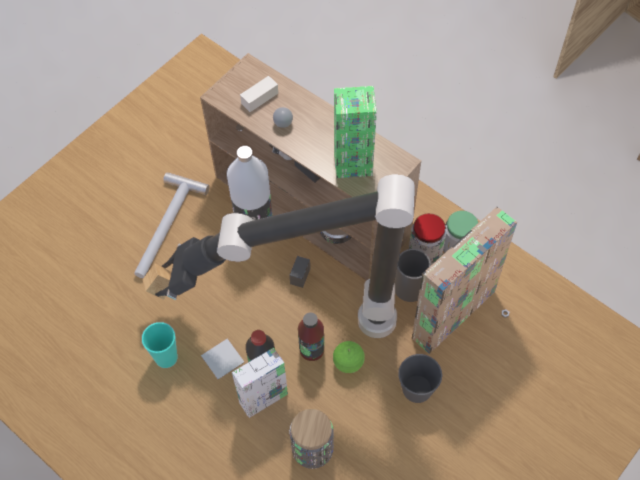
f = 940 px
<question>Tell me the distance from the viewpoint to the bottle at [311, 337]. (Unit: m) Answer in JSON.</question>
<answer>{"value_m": 2.0}</answer>
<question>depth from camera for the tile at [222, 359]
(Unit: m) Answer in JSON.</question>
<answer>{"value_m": 2.1}</answer>
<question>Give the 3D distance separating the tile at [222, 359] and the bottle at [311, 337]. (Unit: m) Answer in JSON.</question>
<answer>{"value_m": 0.2}</answer>
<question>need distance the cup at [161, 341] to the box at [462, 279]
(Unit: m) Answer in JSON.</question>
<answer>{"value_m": 0.7}</answer>
